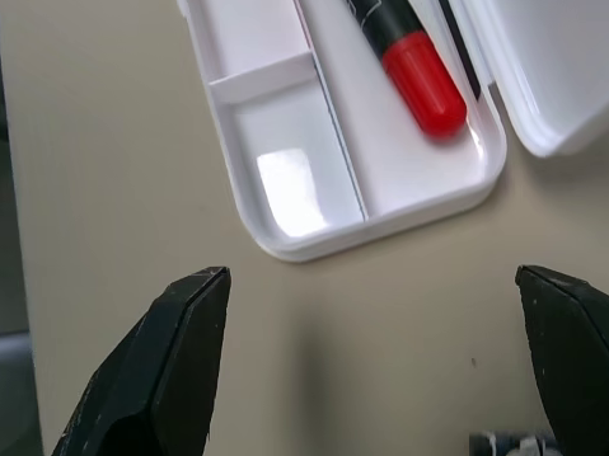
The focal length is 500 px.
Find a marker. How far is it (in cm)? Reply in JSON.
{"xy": [385, 15], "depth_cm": 15.8}
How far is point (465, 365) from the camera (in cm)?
15.3
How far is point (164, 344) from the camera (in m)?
0.09
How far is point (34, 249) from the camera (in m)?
0.18
